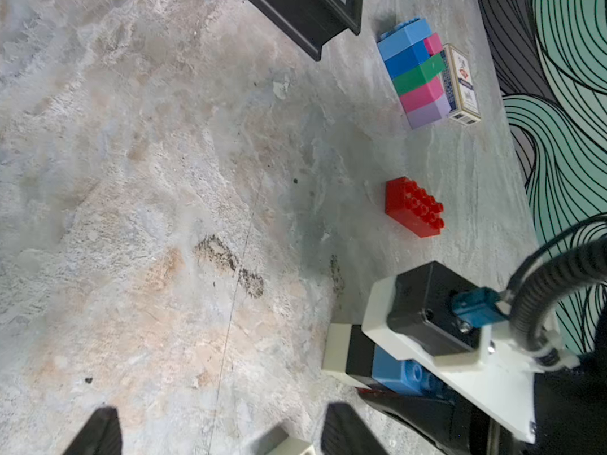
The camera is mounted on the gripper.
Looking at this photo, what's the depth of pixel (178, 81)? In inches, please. about 8.8 inches
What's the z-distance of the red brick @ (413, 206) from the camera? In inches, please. about 14.8 inches
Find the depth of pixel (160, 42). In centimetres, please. about 21.7 centimetres
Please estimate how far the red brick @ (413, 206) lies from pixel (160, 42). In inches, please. about 10.2 inches
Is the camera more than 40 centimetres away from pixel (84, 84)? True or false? false
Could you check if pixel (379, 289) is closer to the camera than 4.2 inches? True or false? false
